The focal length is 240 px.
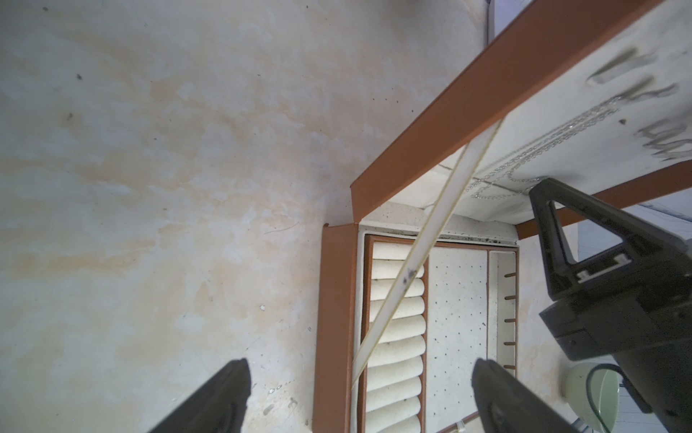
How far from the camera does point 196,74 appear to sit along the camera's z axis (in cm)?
17.1

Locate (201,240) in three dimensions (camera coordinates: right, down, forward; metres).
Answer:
(-0.108, 0.007, 0.171)

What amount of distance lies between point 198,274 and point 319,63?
0.195 m

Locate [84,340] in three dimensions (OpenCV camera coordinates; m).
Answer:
(-0.157, 0.060, 0.140)

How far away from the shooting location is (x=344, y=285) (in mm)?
172

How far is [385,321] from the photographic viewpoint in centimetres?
13.9

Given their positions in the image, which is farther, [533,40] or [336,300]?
[336,300]

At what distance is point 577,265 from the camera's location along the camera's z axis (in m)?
0.150

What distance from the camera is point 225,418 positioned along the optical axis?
7.7cm

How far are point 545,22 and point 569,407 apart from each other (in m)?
0.708

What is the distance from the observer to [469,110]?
10.1 cm

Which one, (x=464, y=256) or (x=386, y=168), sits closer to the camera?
(x=386, y=168)

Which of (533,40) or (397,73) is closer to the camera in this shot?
(533,40)

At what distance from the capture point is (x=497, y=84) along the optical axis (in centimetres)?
9.1

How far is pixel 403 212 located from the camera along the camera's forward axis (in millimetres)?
180

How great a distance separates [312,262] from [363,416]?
0.365 ft

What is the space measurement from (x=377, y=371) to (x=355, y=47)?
0.272 metres

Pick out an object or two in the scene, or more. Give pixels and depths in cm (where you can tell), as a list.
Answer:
- cream ribbon stay (431, 244): 11.9 cm
- thin jewelry chain (542, 150)
